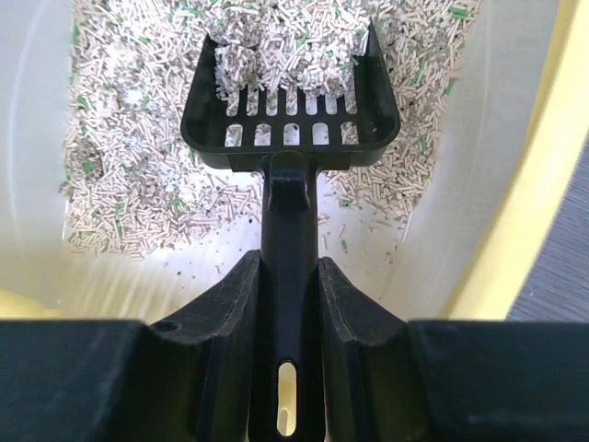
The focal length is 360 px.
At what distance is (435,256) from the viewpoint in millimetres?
220

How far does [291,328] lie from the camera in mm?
116

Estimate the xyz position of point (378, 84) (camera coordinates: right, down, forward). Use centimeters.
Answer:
(4.3, -7.0, 18.5)

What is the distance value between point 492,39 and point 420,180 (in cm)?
8.6

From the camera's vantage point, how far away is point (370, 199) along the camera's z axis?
227mm

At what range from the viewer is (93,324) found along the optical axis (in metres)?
0.034

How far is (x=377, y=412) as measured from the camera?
0.176 feet

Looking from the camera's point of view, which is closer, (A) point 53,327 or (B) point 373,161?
(A) point 53,327

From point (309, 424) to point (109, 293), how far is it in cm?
19.8

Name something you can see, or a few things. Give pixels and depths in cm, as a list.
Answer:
- black scoop (290,129): 19.6 cm
- granules (130,166): 24.0 cm

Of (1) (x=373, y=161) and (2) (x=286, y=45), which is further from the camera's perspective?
(2) (x=286, y=45)

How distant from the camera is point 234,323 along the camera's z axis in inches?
3.19

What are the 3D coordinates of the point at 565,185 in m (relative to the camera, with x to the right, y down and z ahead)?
(0.071, -0.009, 0.093)

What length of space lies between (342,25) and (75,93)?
0.577 feet

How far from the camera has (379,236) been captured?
0.750 feet

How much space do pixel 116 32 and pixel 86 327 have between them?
0.250 metres

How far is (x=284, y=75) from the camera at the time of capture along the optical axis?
20.3 cm

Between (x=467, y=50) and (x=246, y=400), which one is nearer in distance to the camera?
(x=246, y=400)
